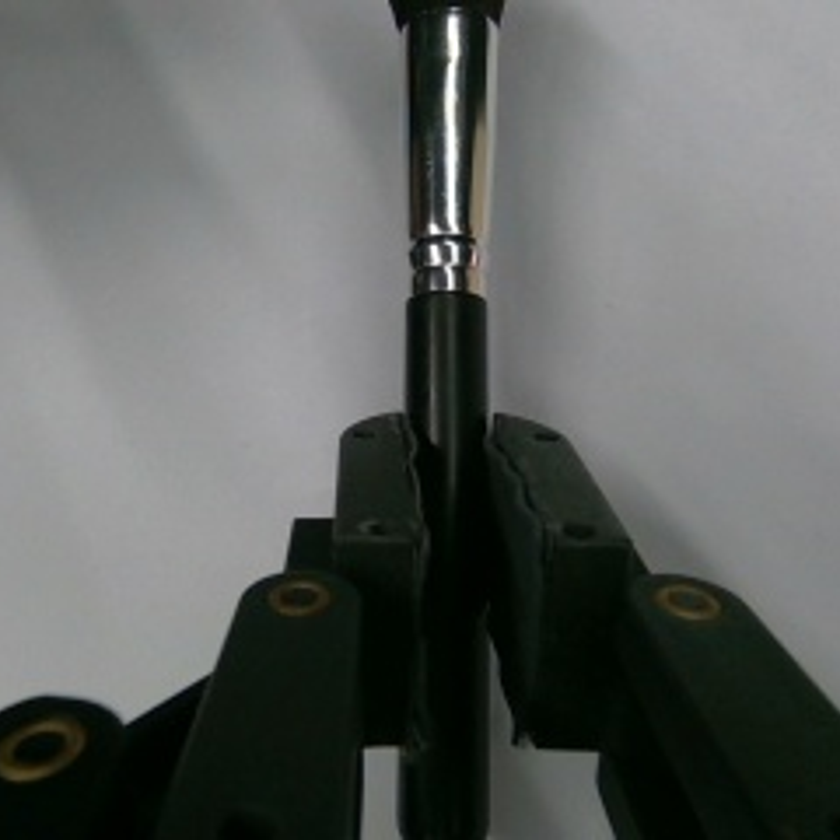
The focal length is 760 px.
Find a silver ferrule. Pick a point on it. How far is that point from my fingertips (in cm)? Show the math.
Where the fingertips would meet: at (430, 464), depth ~ 11.2 cm
Silver ferrule: at (449, 36), depth ~ 9.8 cm
Forward = object depth - fingertip depth = 9.8 - 11.2 = -1.4 cm
Right of the fingertips ~ 0.1 cm
Down from the fingertips ~ -5.6 cm
Total distance = sqrt(forward**2 + right**2 + down**2) = sqrt((-1.4)**2 + 0.1**2 + (-5.6)**2) = 5.8 cm
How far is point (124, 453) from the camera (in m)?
0.141
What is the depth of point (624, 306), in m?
0.131
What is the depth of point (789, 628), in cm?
11.2
